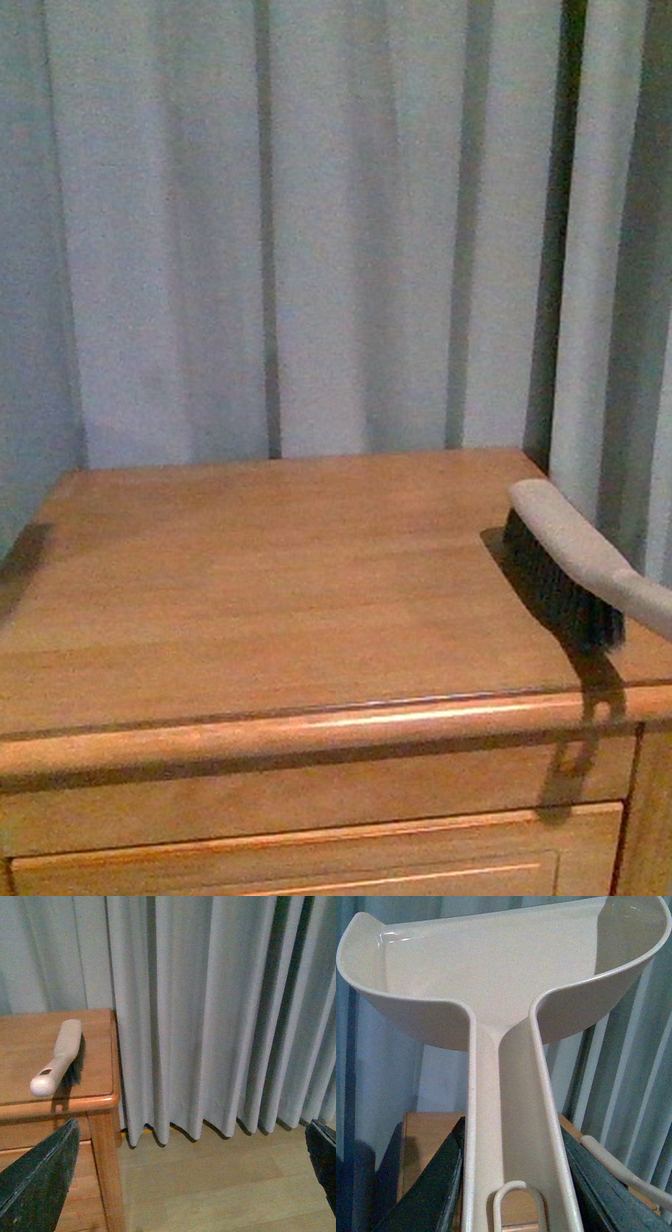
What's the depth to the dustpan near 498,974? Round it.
23 centimetres
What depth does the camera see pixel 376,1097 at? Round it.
66 centimetres
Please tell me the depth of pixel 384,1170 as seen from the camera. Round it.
76 centimetres
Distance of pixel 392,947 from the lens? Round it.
25 centimetres
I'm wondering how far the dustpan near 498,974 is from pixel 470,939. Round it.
5 centimetres
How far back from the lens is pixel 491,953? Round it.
24 centimetres
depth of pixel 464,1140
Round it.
8 centimetres
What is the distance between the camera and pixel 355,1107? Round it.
66 centimetres
